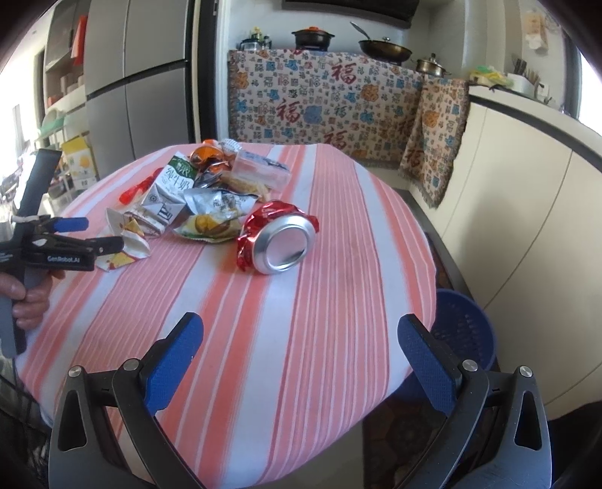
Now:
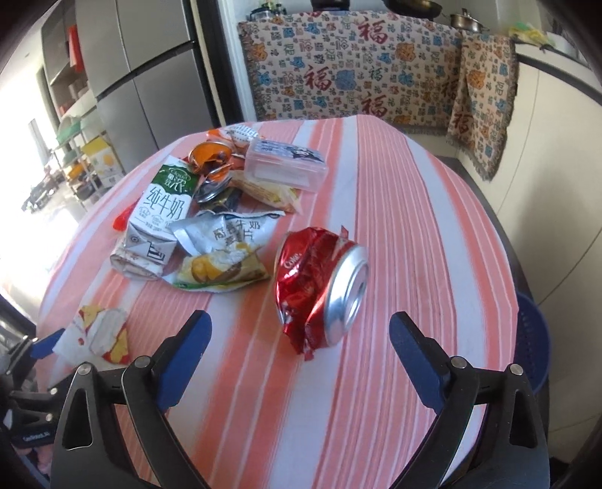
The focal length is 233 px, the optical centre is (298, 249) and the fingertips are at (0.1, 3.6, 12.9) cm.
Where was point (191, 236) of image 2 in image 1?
[196, 202]
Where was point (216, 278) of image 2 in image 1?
[212, 229]
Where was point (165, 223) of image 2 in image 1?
[177, 191]
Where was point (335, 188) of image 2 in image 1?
[295, 191]
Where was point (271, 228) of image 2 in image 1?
[251, 204]
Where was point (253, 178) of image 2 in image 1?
[237, 176]
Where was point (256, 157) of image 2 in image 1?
[242, 161]
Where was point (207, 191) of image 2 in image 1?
[205, 179]
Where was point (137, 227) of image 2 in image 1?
[159, 189]
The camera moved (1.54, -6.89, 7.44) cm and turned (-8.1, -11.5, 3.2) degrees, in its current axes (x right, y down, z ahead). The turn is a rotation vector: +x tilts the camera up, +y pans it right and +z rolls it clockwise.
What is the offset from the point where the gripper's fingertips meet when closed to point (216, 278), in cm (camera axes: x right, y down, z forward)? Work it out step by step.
In image 1: (212, 229)
Lens distortion: small
With the camera's turn undone = (212, 229) rotated by (8.1, 11.5, -3.2) degrees = (259, 200)
Shift in y = 200 - 278 = -78 px
Pixels from centre = 200 - 249 = -49 px
Depth = (focal length × move down - pixels from centre × move ahead) / shift = (233 × (-6.89) - (-49) × 7.44) / (-78) = (-1605.37 - (-364.56)) / (-78) = -1240.81 / (-78) = 15.9 cm
Right of the camera ≈ -5.9 cm
Down from the camera ≈ 2.1 cm
Offset = (right, down, depth) - fingertips = (-5.9, 2.1, 15.9) - (0.1, 3.6, 12.9) = (-6.0, -1.5, 3.0) cm
Between the fingers? no
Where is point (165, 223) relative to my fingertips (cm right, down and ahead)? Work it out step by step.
In image 1: (177, 191)
Lens distortion: large, but it mostly cancels out here
With the camera's turn undone = (177, 191) rotated by (8.1, 11.5, -3.2) degrees = (224, 166)
Shift in x = 224 - 165 = 59 px
Pixels from centre = 224 - 298 = -74 px
Depth = (focal length × move right - pixels from centre × move ahead) / shift = (233 × 1.54 - (-74) × 7.44) / 59 = (358.82 - (-550.56)) / 59 = 909.38 / 59 = 15.4 cm
Right of the camera ≈ -10.0 cm
Down from the camera ≈ -2.0 cm
Offset = (right, down, depth) - fingertips = (-10.0, -2.0, 15.4) - (0.1, 3.6, 12.9) = (-10.1, -5.6, 2.5) cm
Between the fingers? no
